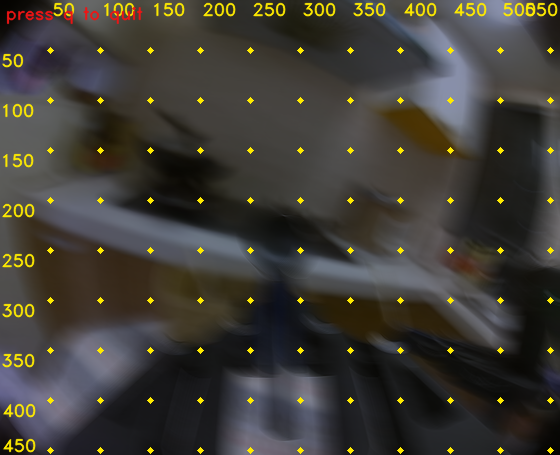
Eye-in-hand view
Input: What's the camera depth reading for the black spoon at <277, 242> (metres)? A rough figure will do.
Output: The black spoon at <277, 242> has a depth from the camera of 0.13 metres.
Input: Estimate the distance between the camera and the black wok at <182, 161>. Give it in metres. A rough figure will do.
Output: From the look of it, the black wok at <182, 161> is 0.50 metres from the camera.
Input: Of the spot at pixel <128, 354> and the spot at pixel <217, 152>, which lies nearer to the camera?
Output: Depth-wise, of the spot at pixel <128, 354> and the spot at pixel <217, 152>, the nearer is the spot at pixel <128, 354>.
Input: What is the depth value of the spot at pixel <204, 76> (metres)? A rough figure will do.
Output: Seen from the camera, the spot at pixel <204, 76> lies at a depth of 0.74 metres.
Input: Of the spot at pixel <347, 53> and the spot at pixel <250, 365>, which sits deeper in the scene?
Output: Checking the spot at pixel <347, 53> against the spot at pixel <250, 365>, the farther from the camera turns out to be the spot at pixel <347, 53>.
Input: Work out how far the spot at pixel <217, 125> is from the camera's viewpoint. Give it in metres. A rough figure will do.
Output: From the viewpoint of this photo, the spot at pixel <217, 125> is 0.84 metres away.
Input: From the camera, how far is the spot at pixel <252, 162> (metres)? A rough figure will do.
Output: The z-distance from the camera to the spot at pixel <252, 162> is 0.94 metres.
